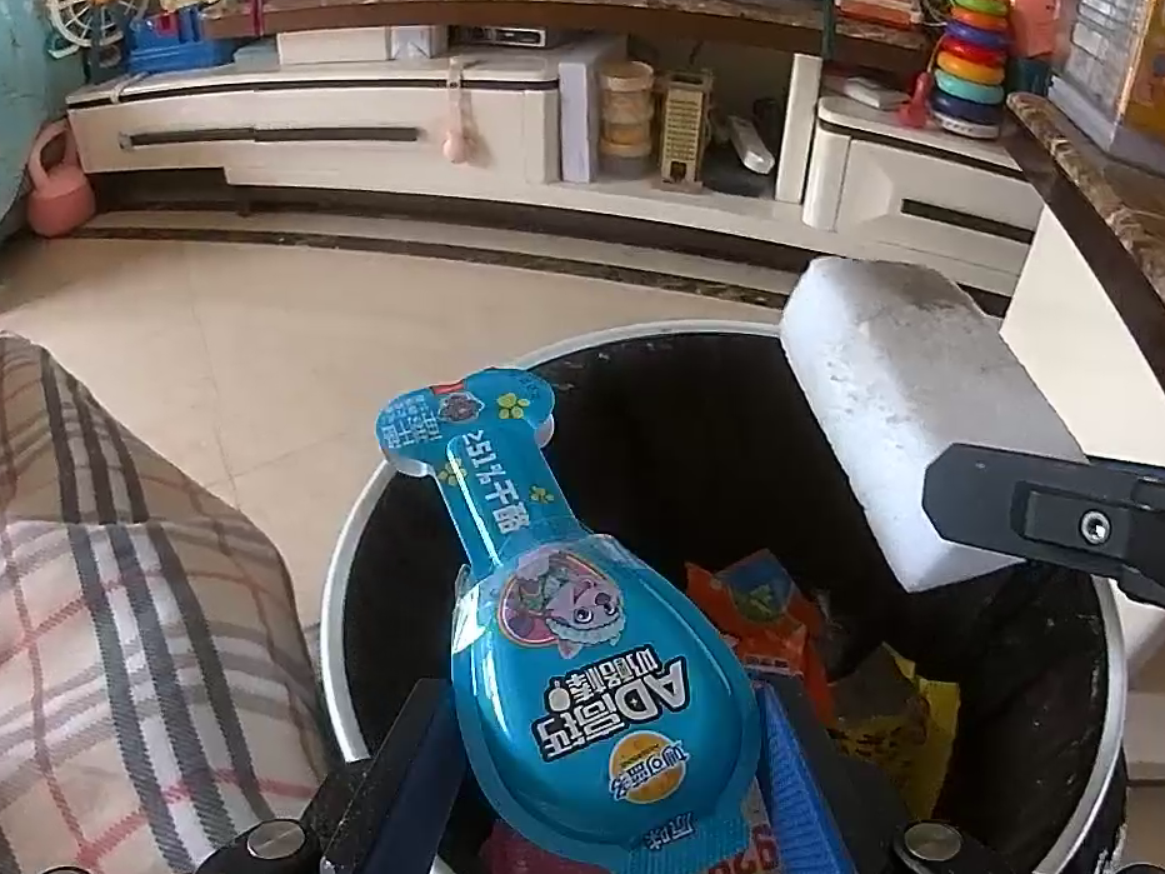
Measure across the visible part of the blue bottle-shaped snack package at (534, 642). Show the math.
Actual size ≈ 3.9 cm
Endpoints: (450, 667), (688, 598)
Size in pixels = sqrt((688 - 450)^2 + (667 - 598)^2) = 248 px
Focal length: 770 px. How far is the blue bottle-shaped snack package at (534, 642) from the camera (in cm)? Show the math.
Distance = focal length * actual size / size in pixels = 770 * 3.9 / 248 = 12.1 cm
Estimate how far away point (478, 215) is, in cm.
130.2
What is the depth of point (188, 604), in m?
0.188
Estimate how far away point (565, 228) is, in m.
1.285
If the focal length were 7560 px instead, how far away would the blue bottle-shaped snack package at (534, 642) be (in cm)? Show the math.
Distance = focal length * actual size / size in pixels = 7560 * 3.9 / 248 = 118.9 cm
